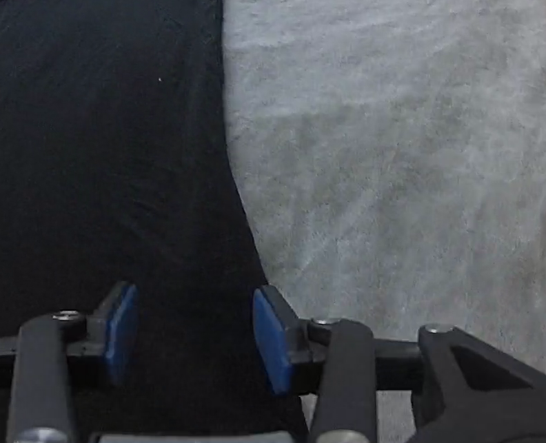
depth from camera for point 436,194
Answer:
212 millimetres
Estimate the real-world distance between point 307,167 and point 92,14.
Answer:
206 millimetres
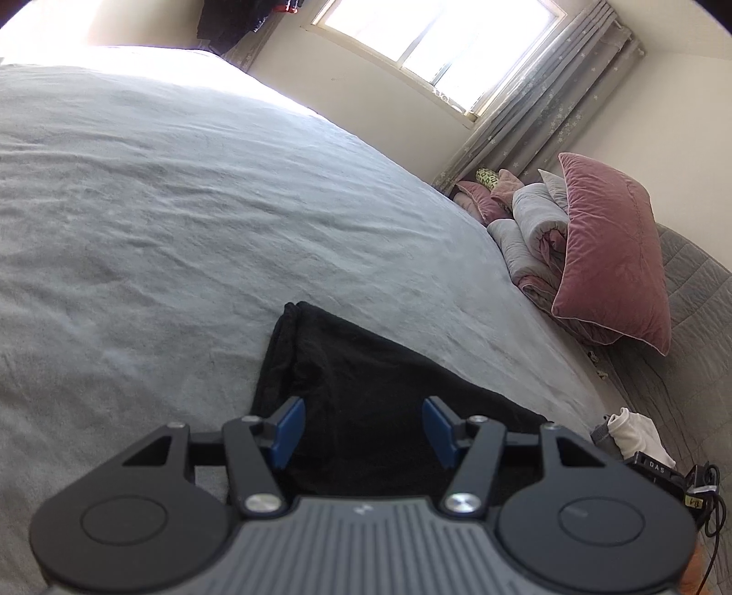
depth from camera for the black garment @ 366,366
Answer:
262 millimetres
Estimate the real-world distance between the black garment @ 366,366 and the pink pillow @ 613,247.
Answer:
865 millimetres
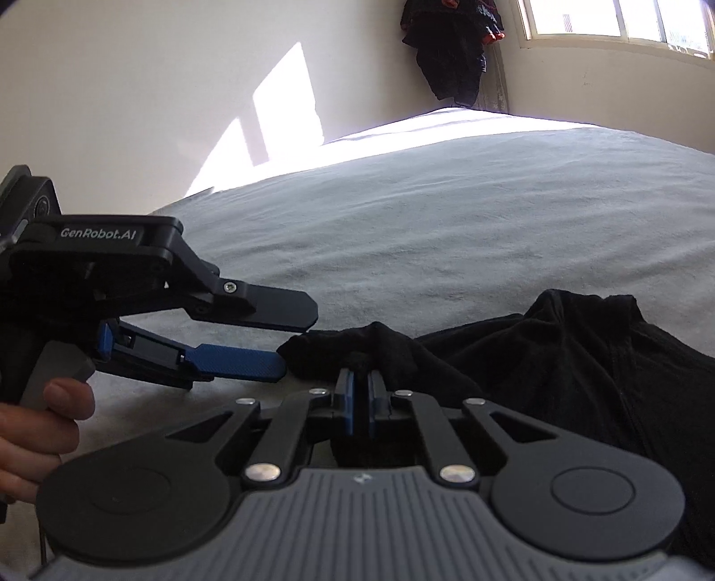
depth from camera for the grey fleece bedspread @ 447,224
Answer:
317 millimetres
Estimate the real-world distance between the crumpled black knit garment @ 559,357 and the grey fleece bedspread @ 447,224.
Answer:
211 millimetres
